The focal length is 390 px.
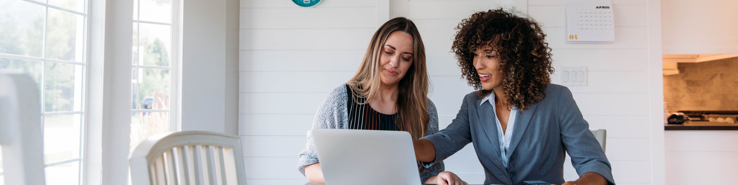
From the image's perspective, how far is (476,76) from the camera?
1533 millimetres

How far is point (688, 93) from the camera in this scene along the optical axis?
10.0 feet

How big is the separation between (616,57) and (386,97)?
5.12ft

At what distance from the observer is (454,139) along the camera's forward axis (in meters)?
1.48

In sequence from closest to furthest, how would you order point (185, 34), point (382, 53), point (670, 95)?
point (382, 53) < point (185, 34) < point (670, 95)

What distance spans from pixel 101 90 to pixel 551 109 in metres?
1.97

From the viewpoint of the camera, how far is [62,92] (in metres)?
1.66

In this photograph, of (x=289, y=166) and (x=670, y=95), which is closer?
(x=289, y=166)

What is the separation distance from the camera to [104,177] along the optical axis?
1840 millimetres

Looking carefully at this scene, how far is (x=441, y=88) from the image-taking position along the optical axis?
2383mm

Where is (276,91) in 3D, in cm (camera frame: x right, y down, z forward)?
(-58, -1, 241)

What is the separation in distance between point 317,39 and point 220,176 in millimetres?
1459

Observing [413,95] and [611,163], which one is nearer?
[413,95]

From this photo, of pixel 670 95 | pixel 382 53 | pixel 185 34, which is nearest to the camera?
pixel 382 53

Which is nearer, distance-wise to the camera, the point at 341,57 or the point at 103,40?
the point at 103,40

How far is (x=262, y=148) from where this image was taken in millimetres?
2430

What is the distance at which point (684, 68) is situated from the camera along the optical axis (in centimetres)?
303

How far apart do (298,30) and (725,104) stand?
3.28m

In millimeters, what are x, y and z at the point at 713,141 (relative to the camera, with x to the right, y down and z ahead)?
(2228, 315, 2490)

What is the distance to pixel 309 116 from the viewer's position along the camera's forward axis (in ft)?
7.91

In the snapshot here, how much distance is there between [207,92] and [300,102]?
54 cm

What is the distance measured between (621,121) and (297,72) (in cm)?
199

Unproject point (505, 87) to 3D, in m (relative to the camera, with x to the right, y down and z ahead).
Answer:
(0.48, -0.02, 1.37)
